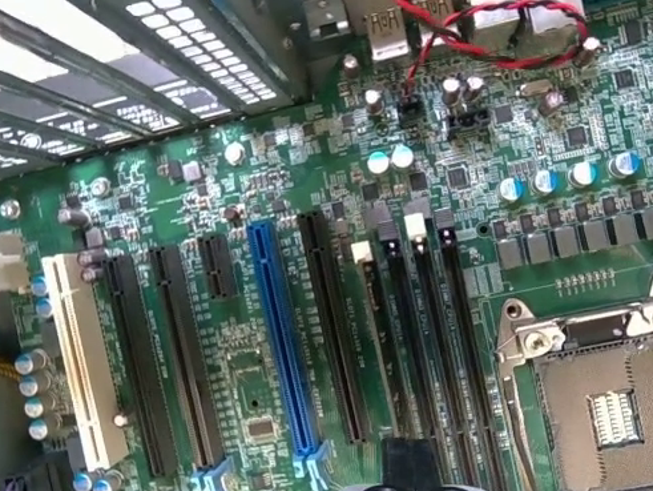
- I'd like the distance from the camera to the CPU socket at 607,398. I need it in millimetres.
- Somewhere near 187 millimetres.
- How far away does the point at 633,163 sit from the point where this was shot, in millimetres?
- Its depth is about 178 millimetres.
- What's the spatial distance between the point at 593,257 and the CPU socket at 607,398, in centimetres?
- The distance is about 5.3 centimetres.
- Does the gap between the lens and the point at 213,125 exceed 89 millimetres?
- yes
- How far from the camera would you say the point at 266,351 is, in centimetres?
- About 21.2 centimetres from the camera.
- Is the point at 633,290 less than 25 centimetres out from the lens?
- yes
